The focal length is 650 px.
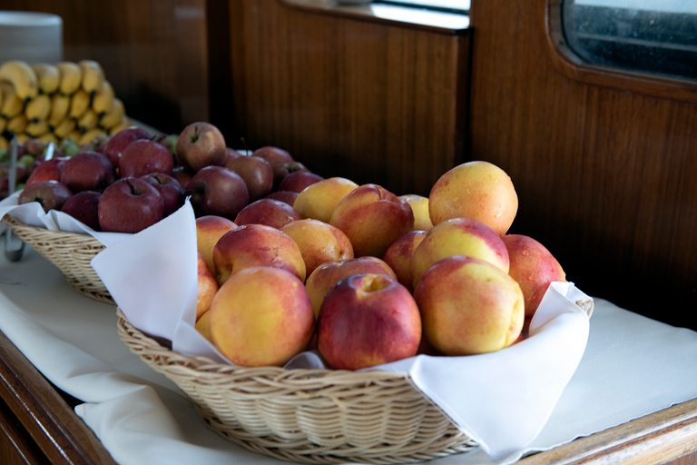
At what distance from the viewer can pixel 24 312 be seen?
0.85 metres

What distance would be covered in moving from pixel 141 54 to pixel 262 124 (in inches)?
26.5

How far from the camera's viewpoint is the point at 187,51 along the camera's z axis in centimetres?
173

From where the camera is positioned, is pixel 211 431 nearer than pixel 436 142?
Yes

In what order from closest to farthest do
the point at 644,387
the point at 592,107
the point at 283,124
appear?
1. the point at 644,387
2. the point at 592,107
3. the point at 283,124

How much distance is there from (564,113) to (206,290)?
620 millimetres

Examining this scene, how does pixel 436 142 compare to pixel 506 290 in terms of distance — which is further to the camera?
pixel 436 142

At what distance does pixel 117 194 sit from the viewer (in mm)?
861

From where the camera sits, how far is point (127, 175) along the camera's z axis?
3.39 feet

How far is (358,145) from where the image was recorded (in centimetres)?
135

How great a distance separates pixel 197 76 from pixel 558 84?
41.0 inches

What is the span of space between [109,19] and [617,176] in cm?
187

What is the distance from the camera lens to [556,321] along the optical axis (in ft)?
1.86

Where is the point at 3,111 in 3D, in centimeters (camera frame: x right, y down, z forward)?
(-97, -34, 182)

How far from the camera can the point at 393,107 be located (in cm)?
125

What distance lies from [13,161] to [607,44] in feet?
3.47

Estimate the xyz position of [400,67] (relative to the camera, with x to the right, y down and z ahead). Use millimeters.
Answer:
(97, -306, 1206)

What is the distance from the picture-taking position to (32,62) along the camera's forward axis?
2.03m

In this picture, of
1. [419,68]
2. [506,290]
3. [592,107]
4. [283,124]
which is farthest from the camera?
[283,124]

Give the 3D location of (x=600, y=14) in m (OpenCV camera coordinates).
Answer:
(0.36, -0.31, 0.93)

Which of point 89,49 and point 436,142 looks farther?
point 89,49

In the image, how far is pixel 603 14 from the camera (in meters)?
0.92

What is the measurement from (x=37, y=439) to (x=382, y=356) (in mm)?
390
